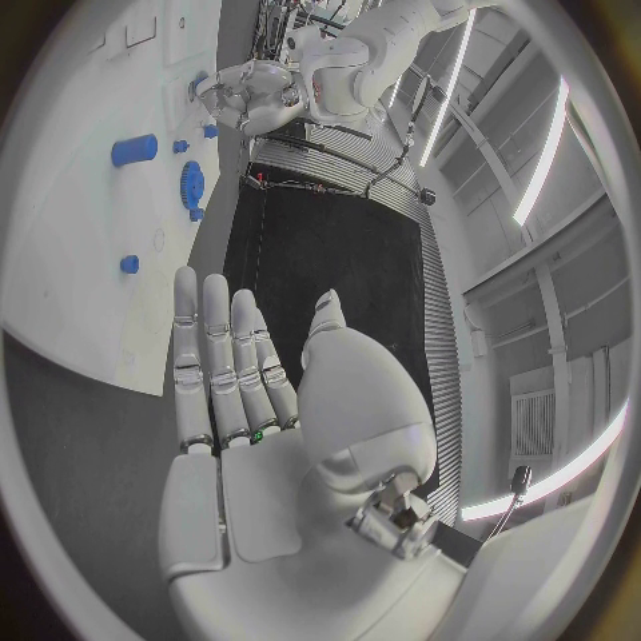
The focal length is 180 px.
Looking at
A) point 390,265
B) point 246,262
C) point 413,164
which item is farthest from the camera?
point 413,164

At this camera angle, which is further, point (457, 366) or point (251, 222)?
point (457, 366)

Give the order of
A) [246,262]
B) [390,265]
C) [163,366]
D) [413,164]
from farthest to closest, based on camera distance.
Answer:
[413,164] → [390,265] → [246,262] → [163,366]

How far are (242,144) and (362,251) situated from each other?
0.817 metres

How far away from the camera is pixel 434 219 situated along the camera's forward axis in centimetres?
168.7

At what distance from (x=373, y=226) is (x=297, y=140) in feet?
2.147

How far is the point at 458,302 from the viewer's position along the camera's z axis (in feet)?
5.049

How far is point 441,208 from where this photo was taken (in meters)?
1.832

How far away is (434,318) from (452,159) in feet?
8.662

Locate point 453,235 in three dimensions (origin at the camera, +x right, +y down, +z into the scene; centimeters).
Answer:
(177.6, -86.9, 178.5)

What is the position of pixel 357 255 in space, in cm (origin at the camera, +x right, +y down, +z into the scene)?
(26.5, -31.9, 105.2)

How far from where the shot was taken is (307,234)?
97.0 centimetres

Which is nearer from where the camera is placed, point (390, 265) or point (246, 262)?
point (246, 262)

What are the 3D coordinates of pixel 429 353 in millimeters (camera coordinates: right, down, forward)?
(919, 206, 1250)

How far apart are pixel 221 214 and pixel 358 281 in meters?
0.806

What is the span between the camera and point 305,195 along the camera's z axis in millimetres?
985

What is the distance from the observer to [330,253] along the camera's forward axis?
39.39 inches

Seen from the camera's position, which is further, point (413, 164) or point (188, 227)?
point (413, 164)

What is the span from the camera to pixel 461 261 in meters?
1.725

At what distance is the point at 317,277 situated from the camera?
96.4 cm

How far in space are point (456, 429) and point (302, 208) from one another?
6.316 ft

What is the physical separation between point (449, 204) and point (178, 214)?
3.054 m

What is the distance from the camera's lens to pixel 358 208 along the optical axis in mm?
1092
